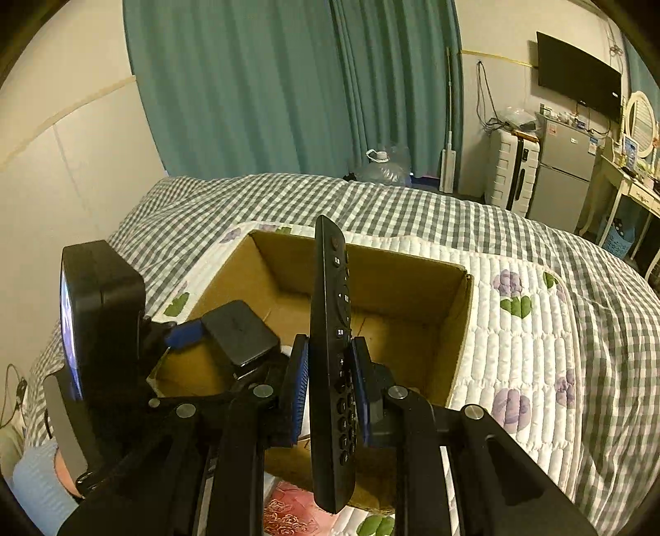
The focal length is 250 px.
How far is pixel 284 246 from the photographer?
0.253m

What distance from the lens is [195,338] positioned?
18.9cm

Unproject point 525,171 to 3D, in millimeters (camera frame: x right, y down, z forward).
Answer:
(1154, -625, 1078)

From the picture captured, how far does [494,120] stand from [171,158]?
1956 mm

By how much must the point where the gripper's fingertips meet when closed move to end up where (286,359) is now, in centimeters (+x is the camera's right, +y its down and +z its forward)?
(-3.3, 2.4, 4.9)

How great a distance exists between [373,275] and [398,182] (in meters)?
1.335

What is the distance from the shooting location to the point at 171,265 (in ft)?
1.211

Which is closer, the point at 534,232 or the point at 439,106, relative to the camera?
the point at 534,232

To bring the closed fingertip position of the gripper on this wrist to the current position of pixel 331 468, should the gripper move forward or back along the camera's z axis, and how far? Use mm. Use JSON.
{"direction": "back", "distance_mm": 57}

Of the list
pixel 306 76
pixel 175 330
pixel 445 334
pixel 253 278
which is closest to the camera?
pixel 175 330

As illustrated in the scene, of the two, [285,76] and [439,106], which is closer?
[285,76]

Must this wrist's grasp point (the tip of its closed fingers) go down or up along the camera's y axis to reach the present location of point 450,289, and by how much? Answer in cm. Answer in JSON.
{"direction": "up", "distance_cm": 2.6}

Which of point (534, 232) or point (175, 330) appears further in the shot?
point (534, 232)

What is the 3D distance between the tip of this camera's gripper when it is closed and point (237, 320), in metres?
0.095

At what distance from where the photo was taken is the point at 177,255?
0.384m

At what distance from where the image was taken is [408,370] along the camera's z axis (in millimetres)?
245

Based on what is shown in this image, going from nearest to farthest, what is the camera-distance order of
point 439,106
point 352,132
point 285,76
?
point 285,76
point 439,106
point 352,132

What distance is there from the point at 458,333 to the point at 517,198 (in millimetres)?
1596

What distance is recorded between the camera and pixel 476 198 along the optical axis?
172.2cm

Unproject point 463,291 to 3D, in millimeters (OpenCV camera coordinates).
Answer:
(104, 11, 180)

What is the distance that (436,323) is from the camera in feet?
0.841

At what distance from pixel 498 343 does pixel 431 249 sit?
0.157 meters

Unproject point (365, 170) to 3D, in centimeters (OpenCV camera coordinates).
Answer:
(21.5, -64.7, 143.3)

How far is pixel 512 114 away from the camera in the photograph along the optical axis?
3.292 feet

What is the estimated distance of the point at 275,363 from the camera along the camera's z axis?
0.171m

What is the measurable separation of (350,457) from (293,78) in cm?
166.4

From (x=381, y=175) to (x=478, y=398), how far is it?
1.395m
